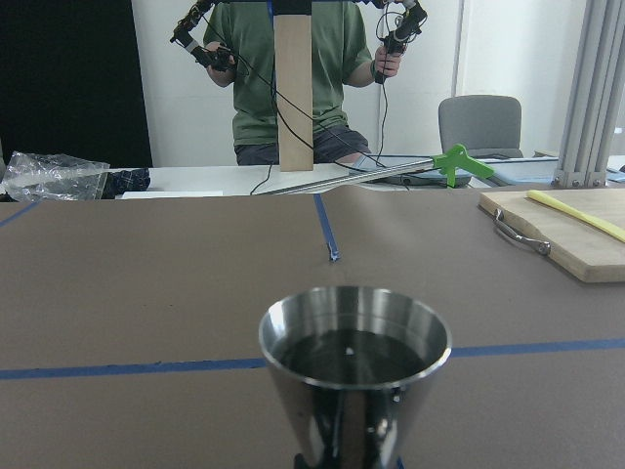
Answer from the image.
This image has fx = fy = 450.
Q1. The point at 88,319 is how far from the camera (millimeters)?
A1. About 356 millimetres.

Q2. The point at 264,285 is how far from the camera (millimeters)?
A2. About 405 millimetres.

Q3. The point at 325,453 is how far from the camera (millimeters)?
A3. About 158 millimetres.

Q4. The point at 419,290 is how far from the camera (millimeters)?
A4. About 393 millimetres.

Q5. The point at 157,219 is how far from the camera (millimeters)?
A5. About 577 millimetres.

